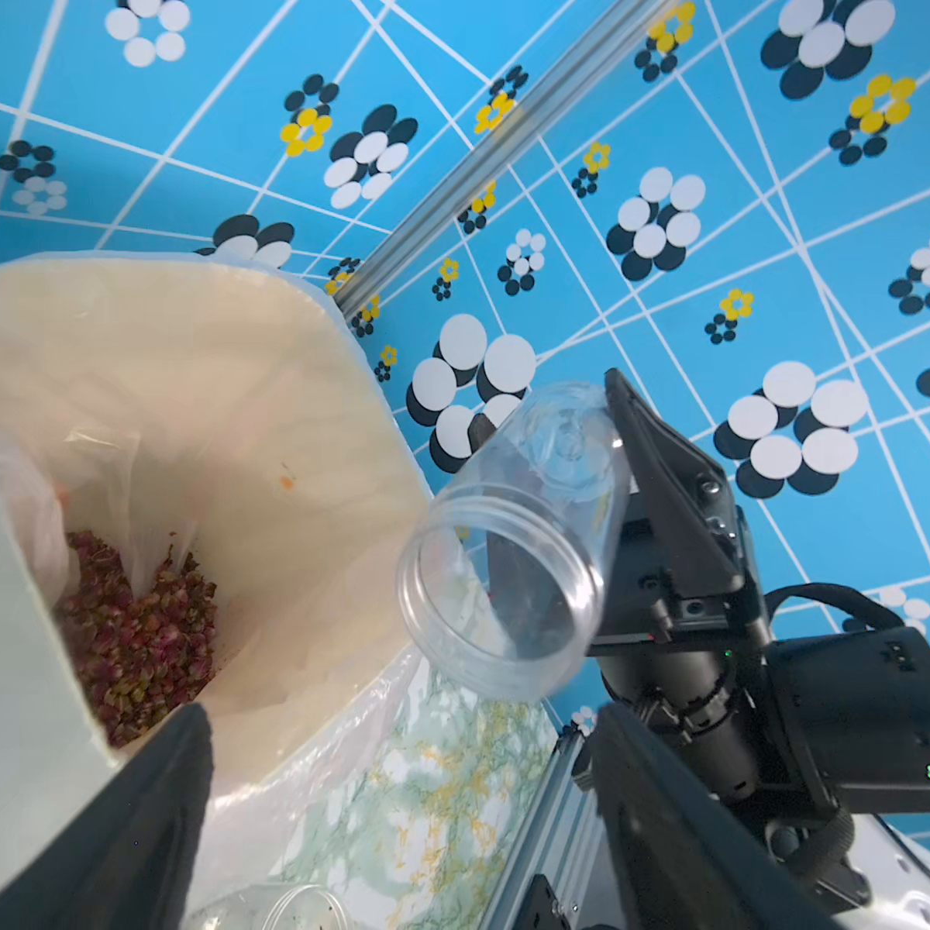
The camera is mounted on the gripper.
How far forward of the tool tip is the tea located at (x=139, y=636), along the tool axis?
about 204 millimetres
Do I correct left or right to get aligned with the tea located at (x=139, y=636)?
left
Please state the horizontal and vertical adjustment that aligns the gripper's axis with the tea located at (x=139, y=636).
left: 177 millimetres; down: 193 millimetres
